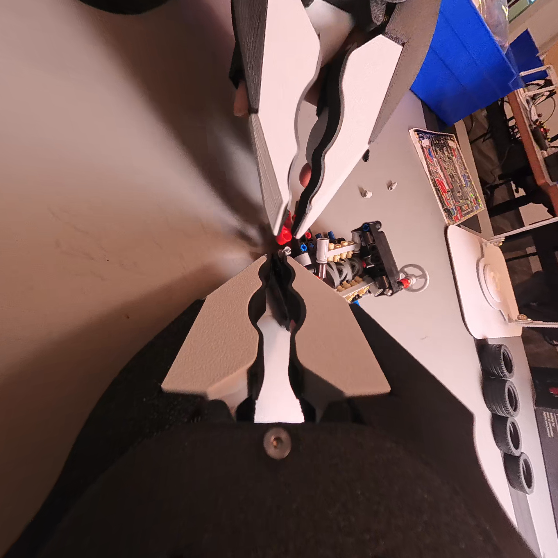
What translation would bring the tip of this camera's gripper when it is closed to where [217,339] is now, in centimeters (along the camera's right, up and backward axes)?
(-2.1, -3.5, 7.5)

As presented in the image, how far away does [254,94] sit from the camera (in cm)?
10.6

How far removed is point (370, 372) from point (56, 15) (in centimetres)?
24.2

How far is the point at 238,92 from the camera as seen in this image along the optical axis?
0.394 ft

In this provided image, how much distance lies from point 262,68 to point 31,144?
117 mm

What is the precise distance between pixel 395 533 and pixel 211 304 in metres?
0.079

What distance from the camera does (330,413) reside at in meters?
0.058

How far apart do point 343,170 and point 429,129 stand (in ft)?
1.320

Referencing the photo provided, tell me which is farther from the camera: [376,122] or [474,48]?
[474,48]

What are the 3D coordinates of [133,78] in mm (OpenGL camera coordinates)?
(-92, 127, -148)

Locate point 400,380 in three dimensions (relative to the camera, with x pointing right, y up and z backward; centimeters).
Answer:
(3.4, -2.9, -6.6)

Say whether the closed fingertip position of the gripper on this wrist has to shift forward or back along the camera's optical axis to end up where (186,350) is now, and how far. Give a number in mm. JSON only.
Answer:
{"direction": "back", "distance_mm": 78}

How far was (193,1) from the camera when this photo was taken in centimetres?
18.8

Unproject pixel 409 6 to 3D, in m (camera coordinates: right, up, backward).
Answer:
(0.057, 0.119, -0.103)

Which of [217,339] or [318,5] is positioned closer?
[217,339]

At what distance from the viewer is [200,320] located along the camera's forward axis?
0.282 feet

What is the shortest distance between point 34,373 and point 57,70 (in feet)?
0.512

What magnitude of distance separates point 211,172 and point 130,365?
0.137 metres

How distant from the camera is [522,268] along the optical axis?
2903 mm

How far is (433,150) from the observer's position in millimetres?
389

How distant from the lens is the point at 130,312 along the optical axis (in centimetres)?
12.0

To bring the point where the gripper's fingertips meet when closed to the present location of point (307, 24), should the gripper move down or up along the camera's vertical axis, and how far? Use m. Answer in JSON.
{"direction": "up", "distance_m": 0.093}

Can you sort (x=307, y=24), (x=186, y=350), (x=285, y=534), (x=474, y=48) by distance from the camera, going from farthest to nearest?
(x=474, y=48), (x=307, y=24), (x=186, y=350), (x=285, y=534)

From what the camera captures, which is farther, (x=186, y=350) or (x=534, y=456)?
(x=534, y=456)

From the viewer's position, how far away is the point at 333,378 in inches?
2.61

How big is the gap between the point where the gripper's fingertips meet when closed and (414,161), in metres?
0.319

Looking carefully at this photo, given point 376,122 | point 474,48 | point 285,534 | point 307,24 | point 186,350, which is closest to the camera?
point 285,534
